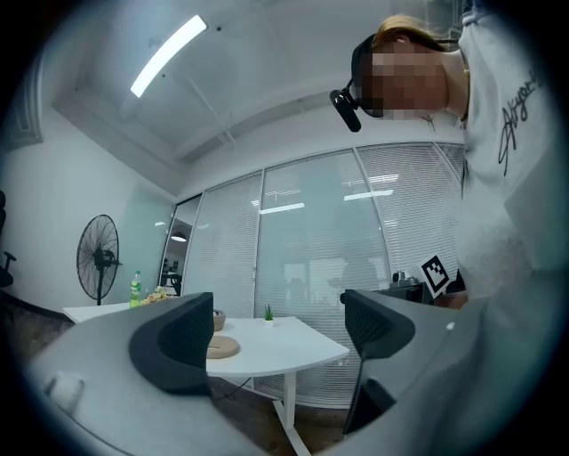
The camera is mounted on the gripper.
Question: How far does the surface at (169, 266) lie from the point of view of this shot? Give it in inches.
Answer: 72.0

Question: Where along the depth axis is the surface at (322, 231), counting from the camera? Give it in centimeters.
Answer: 107.0

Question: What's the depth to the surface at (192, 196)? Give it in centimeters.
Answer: 198.0

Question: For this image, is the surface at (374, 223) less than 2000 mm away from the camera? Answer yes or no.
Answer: Yes

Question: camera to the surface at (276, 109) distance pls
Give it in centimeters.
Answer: 175.1

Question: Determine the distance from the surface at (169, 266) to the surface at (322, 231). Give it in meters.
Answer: 2.479

